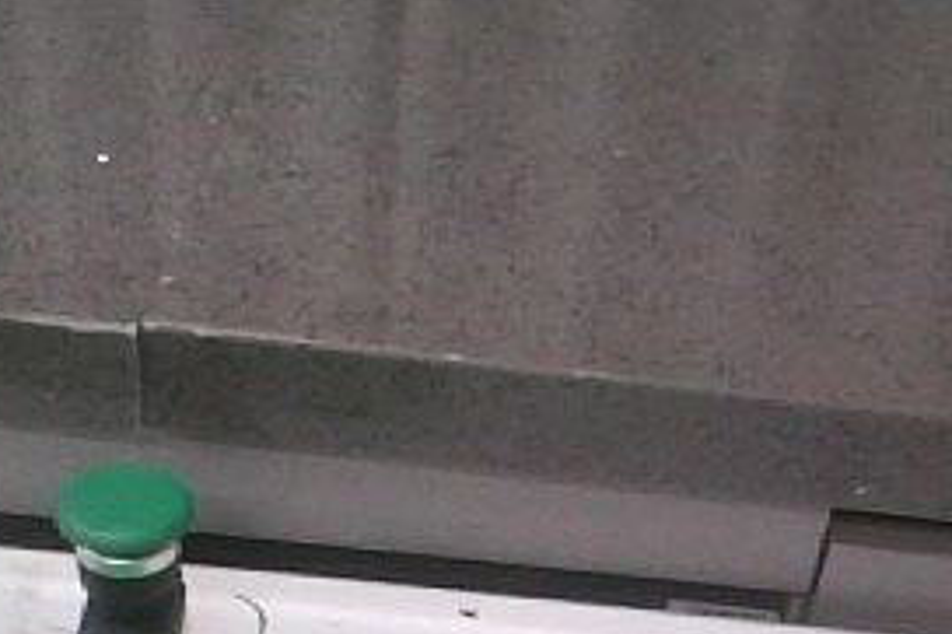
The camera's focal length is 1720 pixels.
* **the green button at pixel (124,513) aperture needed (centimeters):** 3.7
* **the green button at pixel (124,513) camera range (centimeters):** 48.0
